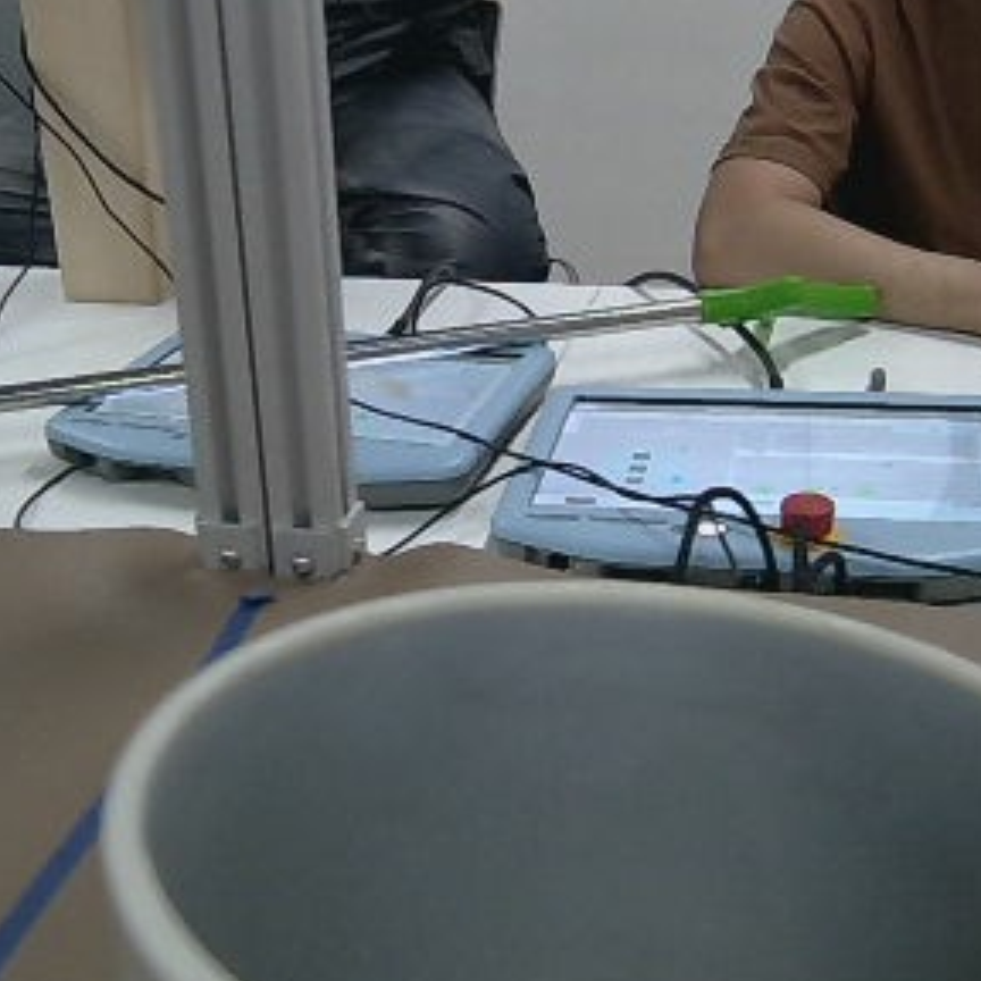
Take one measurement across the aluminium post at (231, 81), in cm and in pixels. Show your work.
Real size ~ 6.7 cm
Edge pixels: (151, 88), (324, 75)
Size in the image = sqrt((324 - 151)**2 + (88 - 75)**2) = 173 px
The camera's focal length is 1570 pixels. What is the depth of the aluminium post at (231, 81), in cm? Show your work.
Depth = focal length * real size / size in the image = 1570 * 6.7 / 173 = 60.8 cm
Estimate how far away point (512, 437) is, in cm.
101.4
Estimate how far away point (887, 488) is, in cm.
89.4
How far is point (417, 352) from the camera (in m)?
1.110
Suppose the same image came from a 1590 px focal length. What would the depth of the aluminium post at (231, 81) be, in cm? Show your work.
Depth = focal length * real size / size in the image = 1590 * 6.7 / 173 = 61.6 cm
